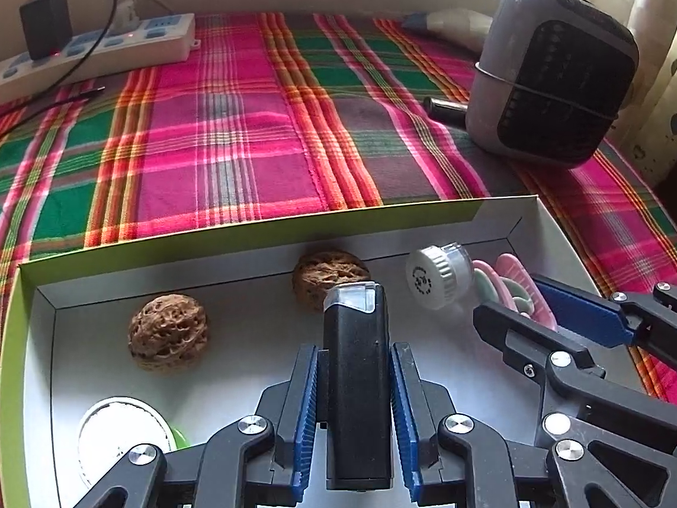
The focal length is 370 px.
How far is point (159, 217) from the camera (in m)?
0.163
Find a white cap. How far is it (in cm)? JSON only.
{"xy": [436, 276], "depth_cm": 14.3}
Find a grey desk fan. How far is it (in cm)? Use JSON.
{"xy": [548, 70], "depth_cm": 18.1}
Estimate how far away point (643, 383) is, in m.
0.158
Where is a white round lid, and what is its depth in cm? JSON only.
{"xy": [122, 435], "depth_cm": 8.0}
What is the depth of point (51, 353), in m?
0.111
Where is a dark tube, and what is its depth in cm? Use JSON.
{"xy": [445, 107], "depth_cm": 25.9}
